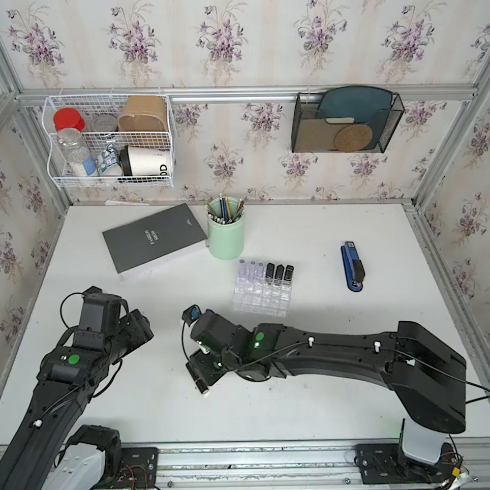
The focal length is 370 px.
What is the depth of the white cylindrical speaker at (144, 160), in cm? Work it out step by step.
Edge pixels: (119, 160), (170, 160)
Actual span ~ 12.6 cm
Span in pixels = 170 - 119 = 51 px
Distance = focal length * actual span / span in pixels = 370 * 12.6 / 51 = 91.4 cm
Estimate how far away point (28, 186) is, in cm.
106.1
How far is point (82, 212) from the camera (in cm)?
122.8
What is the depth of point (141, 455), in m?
0.757
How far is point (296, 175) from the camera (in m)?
1.203
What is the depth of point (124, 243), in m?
1.074
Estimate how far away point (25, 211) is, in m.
1.052
